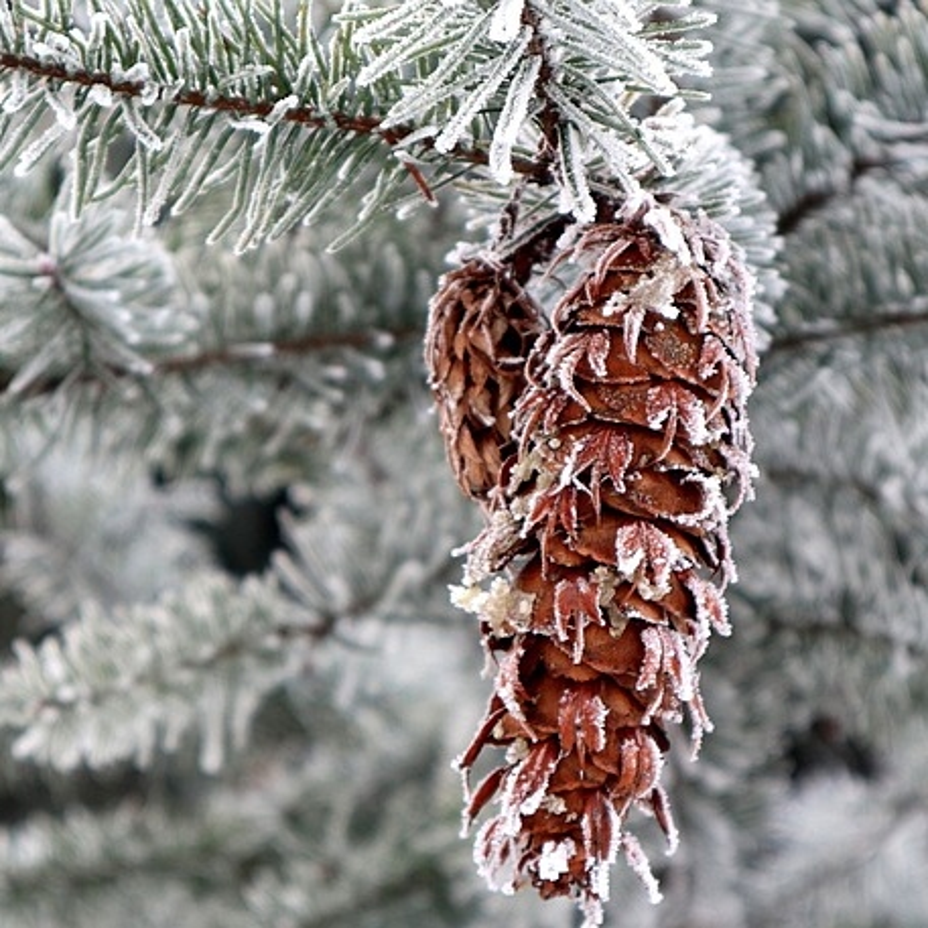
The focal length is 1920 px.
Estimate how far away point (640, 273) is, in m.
0.230
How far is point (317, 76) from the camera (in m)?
0.243
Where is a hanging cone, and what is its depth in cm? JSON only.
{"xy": [480, 366], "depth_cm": 24.4}
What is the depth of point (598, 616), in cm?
22.3
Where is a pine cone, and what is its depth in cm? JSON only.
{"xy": [612, 551], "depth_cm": 22.5}
